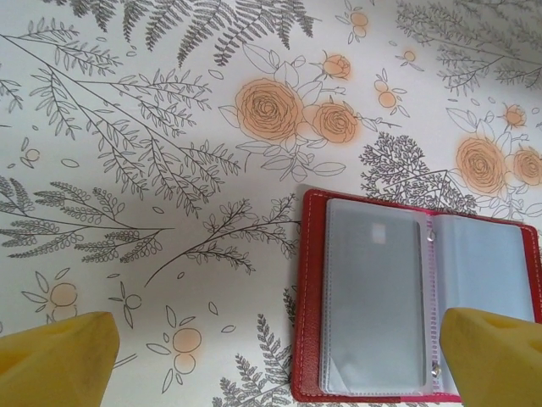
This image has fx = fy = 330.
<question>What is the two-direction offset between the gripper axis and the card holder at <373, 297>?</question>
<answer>1.9 inches right, 1.8 inches down</answer>
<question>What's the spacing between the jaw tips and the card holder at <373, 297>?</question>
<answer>3.7 inches</answer>
